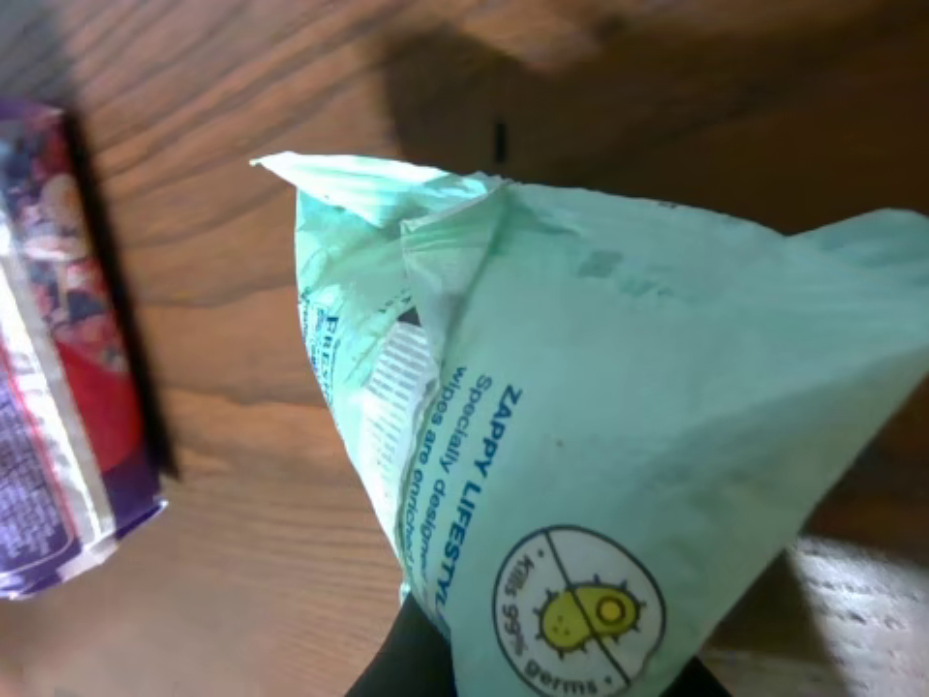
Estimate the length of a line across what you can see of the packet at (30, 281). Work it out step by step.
Physical size ≈ 12.5 cm
Edge pixels: (30, 105), (30, 593)
Size in pixels = 593 − 105 = 488 px
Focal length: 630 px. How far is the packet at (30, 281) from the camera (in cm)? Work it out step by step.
Distance = focal length × physical size / size in pixels = 630 × 12.5 / 488 = 16.1 cm
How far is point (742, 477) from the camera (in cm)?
5.2
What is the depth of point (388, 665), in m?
0.06
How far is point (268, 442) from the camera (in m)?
0.16
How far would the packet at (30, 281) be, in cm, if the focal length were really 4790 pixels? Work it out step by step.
Distance = focal length × physical size / size in pixels = 4790 × 12.5 / 488 = 122.7 cm
